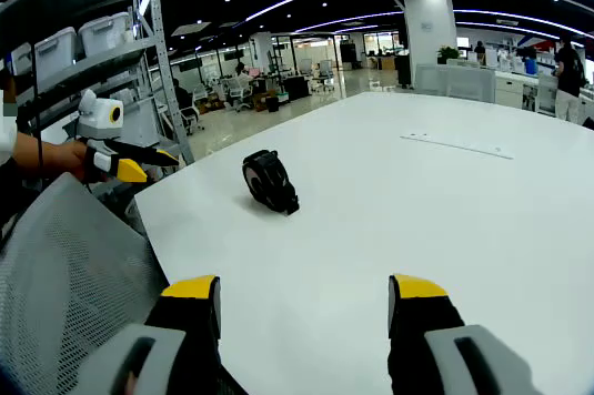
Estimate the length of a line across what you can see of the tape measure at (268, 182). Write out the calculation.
Physical span ≈ 9.9 cm
Endpoints: (255, 153), (282, 212)
Span in the image = sqrt((282 - 255)^2 + (212 - 153)^2) = 65 px
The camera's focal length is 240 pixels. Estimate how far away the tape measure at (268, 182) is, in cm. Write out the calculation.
Depth = focal length * physical span / span in the image = 240 * 9.9 / 65 = 36.6 cm
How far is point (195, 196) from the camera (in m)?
0.449
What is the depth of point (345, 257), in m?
0.259
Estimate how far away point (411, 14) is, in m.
3.954
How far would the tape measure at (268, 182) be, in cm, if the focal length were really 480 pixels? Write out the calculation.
Depth = focal length * physical span / span in the image = 480 * 9.9 / 65 = 73.1 cm
